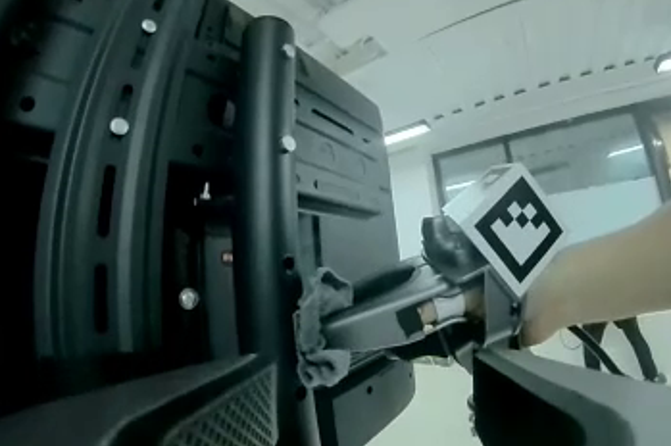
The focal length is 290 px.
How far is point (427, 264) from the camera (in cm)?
22.4
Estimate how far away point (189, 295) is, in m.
0.22
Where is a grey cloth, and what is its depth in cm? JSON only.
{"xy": [325, 295], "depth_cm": 20.4}
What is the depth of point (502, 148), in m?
3.43
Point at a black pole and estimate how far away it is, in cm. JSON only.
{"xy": [266, 229], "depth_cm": 19.5}
